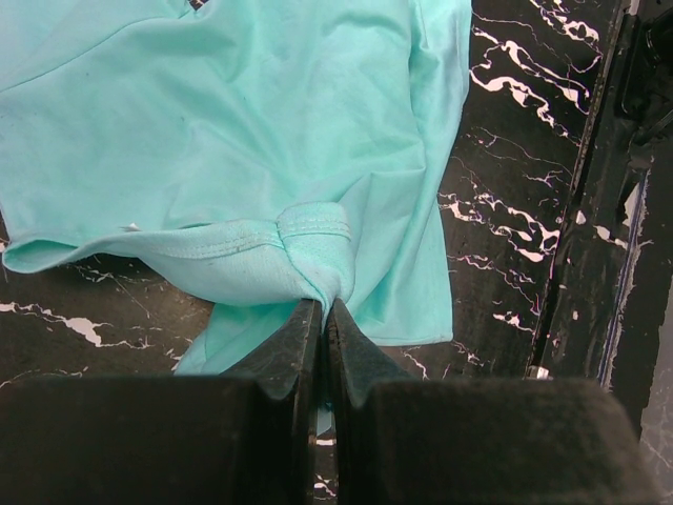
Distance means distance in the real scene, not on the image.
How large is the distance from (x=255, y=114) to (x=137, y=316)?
179mm

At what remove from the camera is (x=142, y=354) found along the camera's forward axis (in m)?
0.294

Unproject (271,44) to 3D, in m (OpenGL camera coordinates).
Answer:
(-0.047, 0.174, -0.338)

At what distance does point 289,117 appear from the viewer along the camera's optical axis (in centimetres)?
32.9

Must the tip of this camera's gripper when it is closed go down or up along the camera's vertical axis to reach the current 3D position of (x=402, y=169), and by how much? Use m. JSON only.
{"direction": "up", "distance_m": 0.085}

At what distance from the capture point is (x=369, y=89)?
325mm

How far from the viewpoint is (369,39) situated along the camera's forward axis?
1.088 feet

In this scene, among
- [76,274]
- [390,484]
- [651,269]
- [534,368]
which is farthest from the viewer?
[651,269]

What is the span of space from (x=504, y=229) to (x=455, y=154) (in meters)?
0.082

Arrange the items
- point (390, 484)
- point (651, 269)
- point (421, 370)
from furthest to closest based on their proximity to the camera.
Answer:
1. point (651, 269)
2. point (421, 370)
3. point (390, 484)

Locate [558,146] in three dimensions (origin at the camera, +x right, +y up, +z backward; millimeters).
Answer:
(226, 107, -402)

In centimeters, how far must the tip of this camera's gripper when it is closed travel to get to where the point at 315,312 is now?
2.4

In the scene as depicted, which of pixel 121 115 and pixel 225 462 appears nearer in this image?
pixel 225 462

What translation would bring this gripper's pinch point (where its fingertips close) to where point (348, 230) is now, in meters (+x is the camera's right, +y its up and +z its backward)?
(0.010, 0.028, -0.013)

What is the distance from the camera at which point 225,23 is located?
1.064 feet

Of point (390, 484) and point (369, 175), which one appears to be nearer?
point (390, 484)

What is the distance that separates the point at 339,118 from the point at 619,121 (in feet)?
1.029

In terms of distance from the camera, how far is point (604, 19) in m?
0.440

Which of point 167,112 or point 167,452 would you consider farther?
point 167,112

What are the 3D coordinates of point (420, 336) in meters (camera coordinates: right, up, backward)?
(0.073, -0.065, -0.330)

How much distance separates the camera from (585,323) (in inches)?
15.01

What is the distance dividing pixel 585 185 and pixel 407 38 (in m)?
0.228

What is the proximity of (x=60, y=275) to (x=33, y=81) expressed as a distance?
13.7 cm

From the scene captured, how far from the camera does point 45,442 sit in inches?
1.22

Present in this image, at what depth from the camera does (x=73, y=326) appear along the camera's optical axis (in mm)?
287

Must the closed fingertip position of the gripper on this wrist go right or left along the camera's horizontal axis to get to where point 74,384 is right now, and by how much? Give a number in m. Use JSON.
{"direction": "left", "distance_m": 0.019}

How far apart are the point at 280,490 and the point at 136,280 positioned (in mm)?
274
